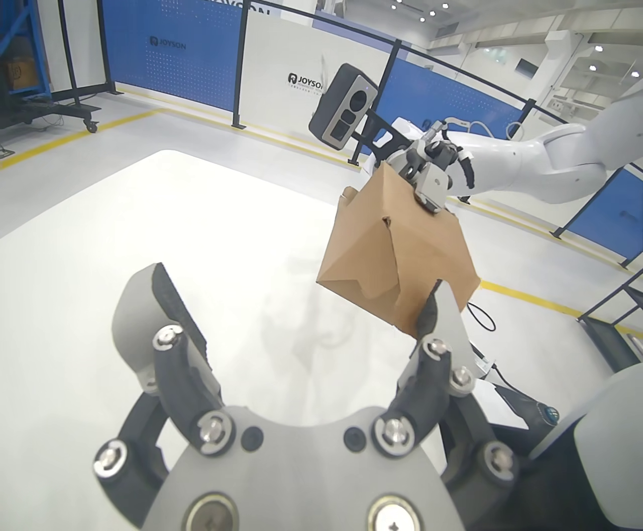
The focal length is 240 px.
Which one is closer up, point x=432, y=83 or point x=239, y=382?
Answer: Point x=239, y=382.
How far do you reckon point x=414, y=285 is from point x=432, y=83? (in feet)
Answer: 9.8 feet.
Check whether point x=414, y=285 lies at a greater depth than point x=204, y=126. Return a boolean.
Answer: False
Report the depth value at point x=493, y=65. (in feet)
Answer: 11.1 feet.
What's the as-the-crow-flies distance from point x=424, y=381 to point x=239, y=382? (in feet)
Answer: 0.7 feet.
